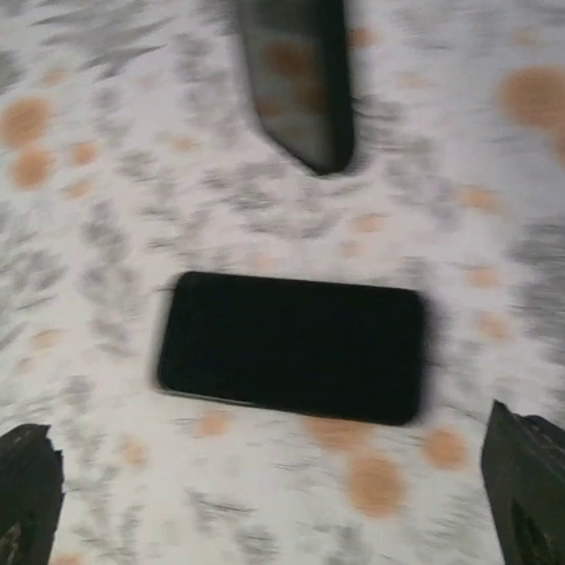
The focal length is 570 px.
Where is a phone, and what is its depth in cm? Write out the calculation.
Location: (279, 344)
Endpoints: (165, 328), (426, 360)
Span in pixels = sqrt((426 - 165)^2 + (360 - 328)^2) = 263 px
Actual span: about 14.3 cm
Depth = focal length * actual span / span in pixels = 570 * 14.3 / 263 = 31.0 cm
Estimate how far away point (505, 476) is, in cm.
9.5
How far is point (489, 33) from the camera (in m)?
0.36
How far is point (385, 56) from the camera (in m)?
0.37
